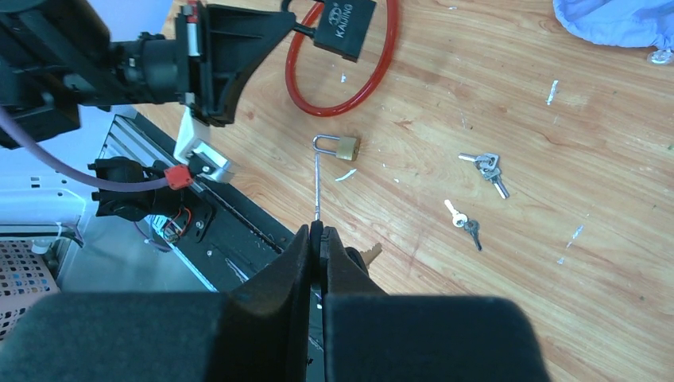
Give me the range from the camera to point (131,134). Tell me briefly.
I'd say 73.1 centimetres.
what depth is point (460,26) at
Tell me briefly.
The camera is 40.3 centimetres from point (460,26).
Estimate, in the real 3D scene, the distance from point (238,247) to point (631,310). Tell me briefly.
Around 47.9 centimetres.
What is the depth value of point (631,310)? Tell me briefly.
It's about 30.1 centimetres away.
Depth order question: does point (238,247) come after point (602,103) going away from the camera?
Yes.
